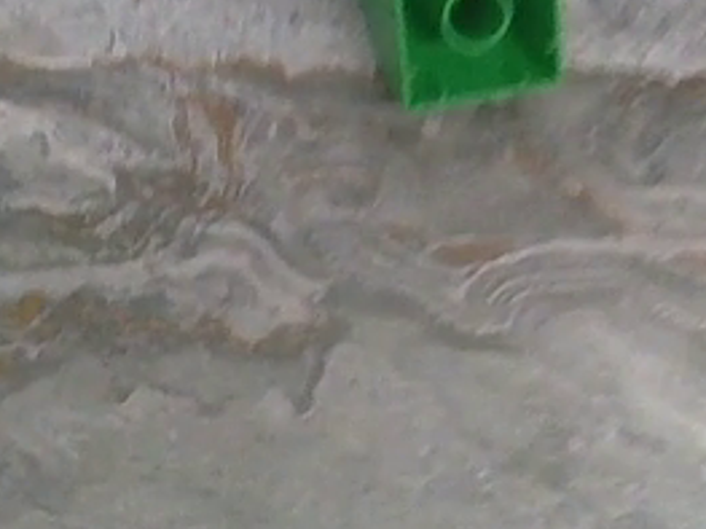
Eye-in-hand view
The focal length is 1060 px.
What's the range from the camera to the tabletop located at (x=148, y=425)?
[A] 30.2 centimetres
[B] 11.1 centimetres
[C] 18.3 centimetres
C
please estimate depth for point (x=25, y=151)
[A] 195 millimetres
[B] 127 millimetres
A
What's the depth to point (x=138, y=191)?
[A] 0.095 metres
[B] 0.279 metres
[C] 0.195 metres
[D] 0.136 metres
C
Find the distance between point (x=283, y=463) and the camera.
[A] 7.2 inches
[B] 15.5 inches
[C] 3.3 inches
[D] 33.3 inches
A
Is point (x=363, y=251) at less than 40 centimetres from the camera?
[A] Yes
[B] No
A
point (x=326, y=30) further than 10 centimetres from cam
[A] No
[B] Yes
B
